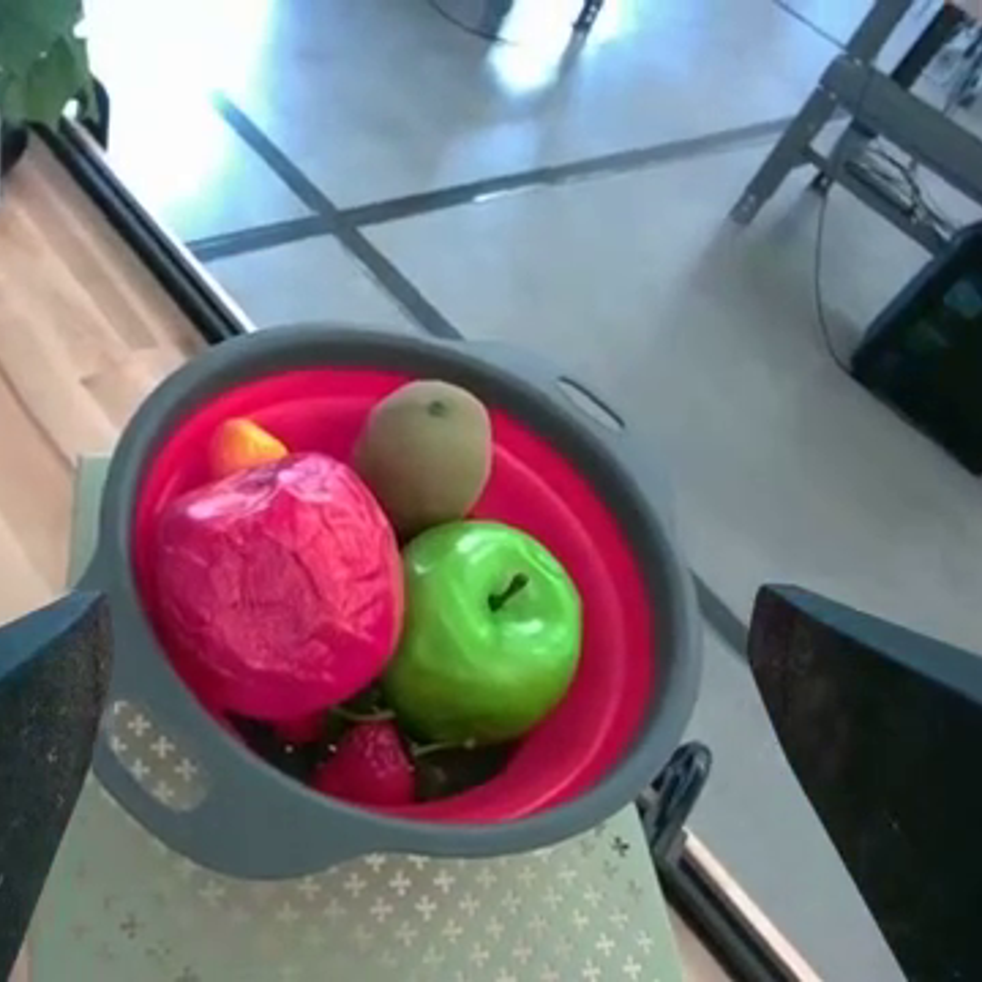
To center on the red bowl near <634, 587>, the arm must translate right.
For the fingertips to be even with the red bowl near <634, 587>, the arm must advance eight inches.
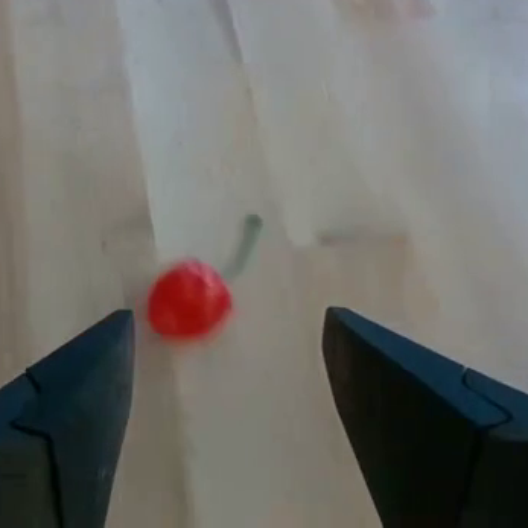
To center on the small red cherry-like fruit near <189, 298>, the arm must translate left.
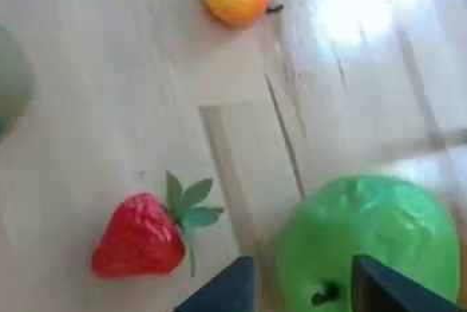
To center on the strawberry near <141, 240>, the arm must translate left.
